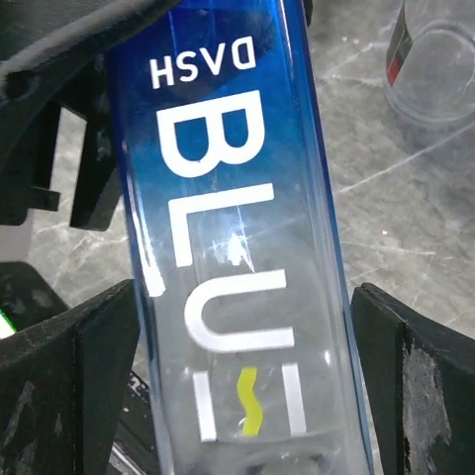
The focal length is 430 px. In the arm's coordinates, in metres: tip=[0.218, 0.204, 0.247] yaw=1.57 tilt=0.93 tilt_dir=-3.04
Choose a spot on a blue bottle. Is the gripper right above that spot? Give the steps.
Blue bottle: pixel (257, 405)
Going straight down, the gripper lands at: (247, 289)
Offset right in the image: about 0.008 m
Offset up in the image: about -0.030 m
Image right, in the arm's axes = (cos(yaw), sin(yaw)) = (cos(1.57), sin(1.57)) = (0.001, 1.000)
Image up, in the arm's axes = (-sin(yaw), cos(yaw)) = (-1.000, 0.001)
Move = offset right * image right + offset up * image up = 0.008 * (0.001, 1.000) + (-0.030) * (-1.000, 0.001) = (0.030, 0.008) m
Target = tip + move = (0.218, 0.204) + (0.030, 0.008) = (0.248, 0.212) m
Distance to move = sqrt(0.030^2 + 0.008^2) = 0.031 m
Lined up (within 0.02 m)? 0.031 >= 0.02, so no
